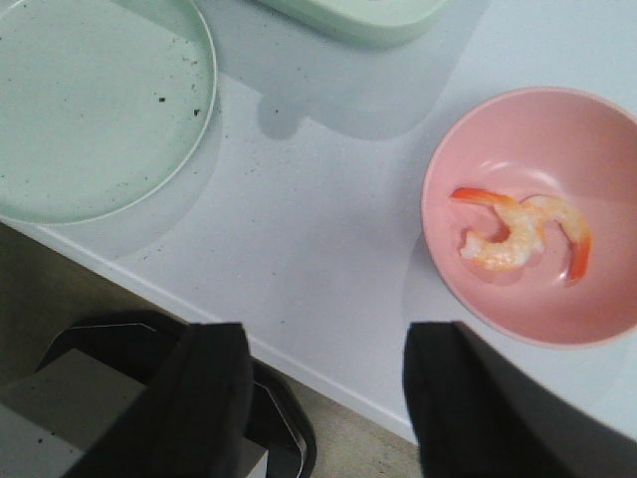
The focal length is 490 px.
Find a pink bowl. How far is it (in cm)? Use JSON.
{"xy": [555, 141], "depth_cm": 29.0}
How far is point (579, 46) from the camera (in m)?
0.33
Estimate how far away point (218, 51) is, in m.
0.33
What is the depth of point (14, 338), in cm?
108.0
